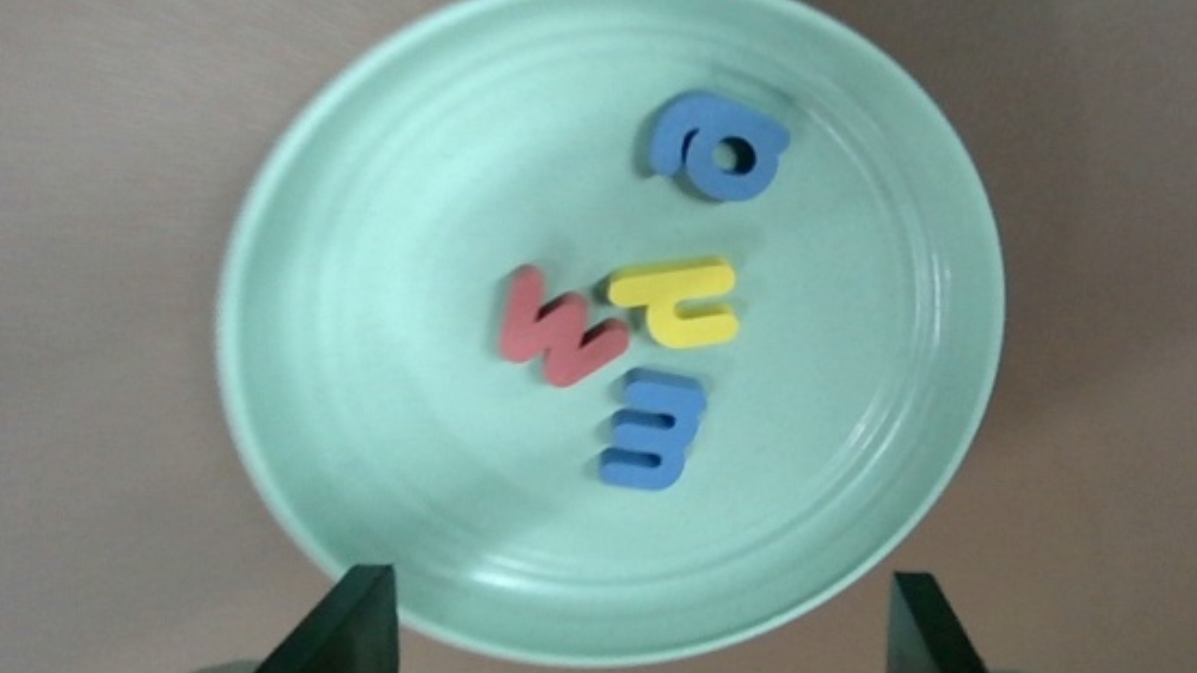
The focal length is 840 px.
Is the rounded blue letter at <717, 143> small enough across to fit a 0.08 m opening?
yes
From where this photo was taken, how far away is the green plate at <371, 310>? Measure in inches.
8.6 in
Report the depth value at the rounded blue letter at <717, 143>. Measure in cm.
21.4 cm
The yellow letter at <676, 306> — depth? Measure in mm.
230 mm
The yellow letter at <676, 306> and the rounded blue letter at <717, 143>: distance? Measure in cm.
4.6 cm
